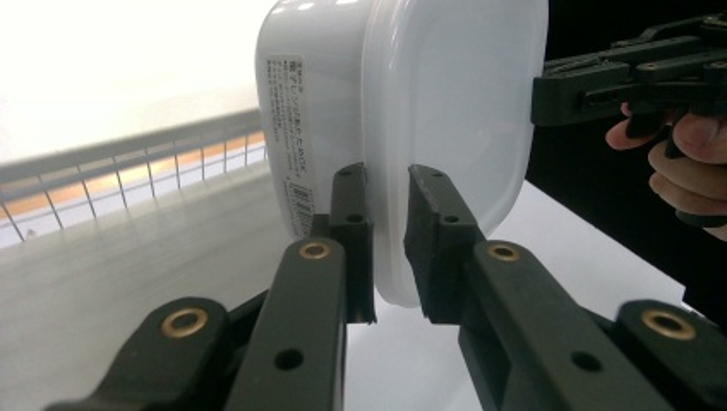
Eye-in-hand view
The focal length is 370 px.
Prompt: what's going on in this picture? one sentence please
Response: a dark gripper is at the edge of a white plastic container with a printed label, while a hand works another dark gripper on the right.

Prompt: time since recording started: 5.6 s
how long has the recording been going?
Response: 5.6 seconds

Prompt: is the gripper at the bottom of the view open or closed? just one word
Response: open

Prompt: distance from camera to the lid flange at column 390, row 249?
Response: 127 mm

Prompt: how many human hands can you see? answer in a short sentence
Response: there's one hand visible.

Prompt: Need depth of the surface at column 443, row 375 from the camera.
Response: 322 mm

